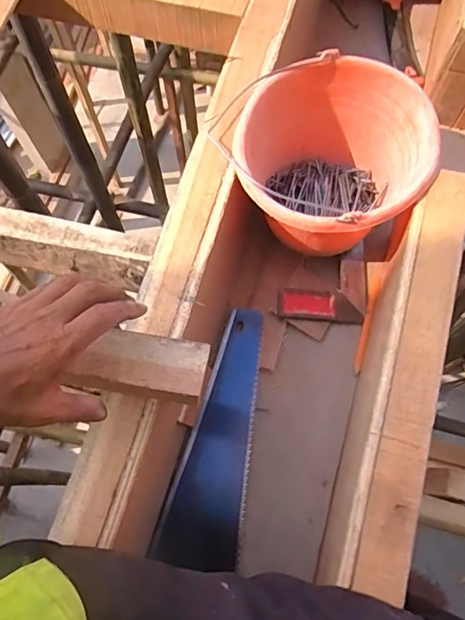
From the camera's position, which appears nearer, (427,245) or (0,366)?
(0,366)

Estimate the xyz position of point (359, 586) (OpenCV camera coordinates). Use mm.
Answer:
(110, 240, 424)

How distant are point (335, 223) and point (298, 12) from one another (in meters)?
0.37

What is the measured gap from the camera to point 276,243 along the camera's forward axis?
72.0 cm

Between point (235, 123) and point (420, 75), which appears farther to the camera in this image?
point (420, 75)

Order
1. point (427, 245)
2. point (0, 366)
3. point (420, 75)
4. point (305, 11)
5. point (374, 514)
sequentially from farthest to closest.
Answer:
point (420, 75) > point (305, 11) > point (427, 245) > point (374, 514) > point (0, 366)

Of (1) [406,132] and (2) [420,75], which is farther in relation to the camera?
(2) [420,75]

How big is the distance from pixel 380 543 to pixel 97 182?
1.95 m

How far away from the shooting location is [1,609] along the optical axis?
0.29m

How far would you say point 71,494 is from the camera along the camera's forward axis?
46.1 cm

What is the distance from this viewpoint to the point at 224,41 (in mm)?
719

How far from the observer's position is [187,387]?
1.385 feet

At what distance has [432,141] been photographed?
1.874ft

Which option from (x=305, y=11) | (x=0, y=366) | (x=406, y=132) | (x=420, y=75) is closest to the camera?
(x=0, y=366)

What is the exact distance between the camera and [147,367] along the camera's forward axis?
428 millimetres

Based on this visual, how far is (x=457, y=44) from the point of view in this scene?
2.162ft

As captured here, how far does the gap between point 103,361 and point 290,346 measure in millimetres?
320

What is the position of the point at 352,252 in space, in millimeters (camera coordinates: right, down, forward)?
(177, -86, 720)

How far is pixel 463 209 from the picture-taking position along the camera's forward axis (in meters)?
0.54

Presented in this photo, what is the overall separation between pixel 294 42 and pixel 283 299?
14.04 inches

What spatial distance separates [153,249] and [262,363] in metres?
0.23

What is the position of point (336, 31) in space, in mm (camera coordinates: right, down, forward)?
(190, -509, 890)

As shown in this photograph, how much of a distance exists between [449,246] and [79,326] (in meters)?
0.39
